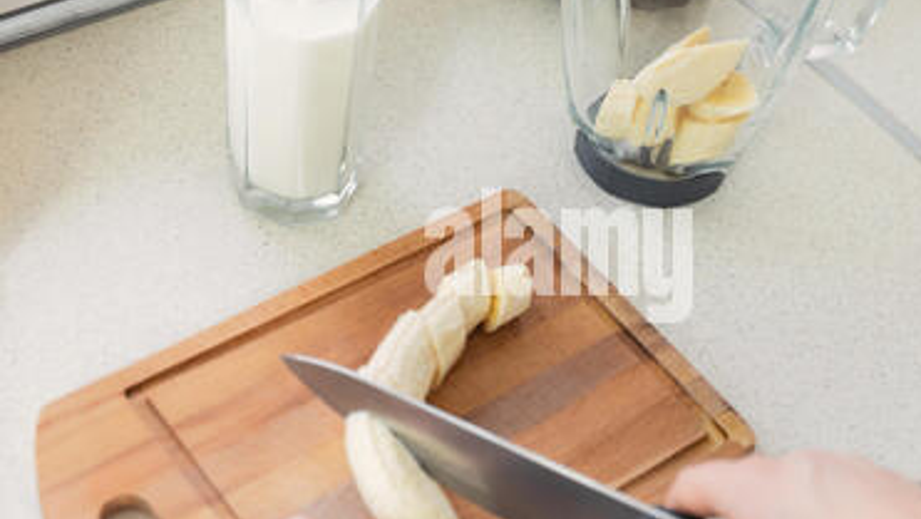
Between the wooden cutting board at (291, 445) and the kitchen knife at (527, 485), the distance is 12.0cm.
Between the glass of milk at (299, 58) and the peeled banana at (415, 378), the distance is 16.1cm.
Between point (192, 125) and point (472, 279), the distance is 20.6cm.
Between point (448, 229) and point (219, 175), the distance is 12.7cm.
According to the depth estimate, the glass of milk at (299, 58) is 95.3cm from the camera.
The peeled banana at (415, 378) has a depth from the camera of 93.6cm.
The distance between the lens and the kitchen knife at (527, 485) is 88.0cm.
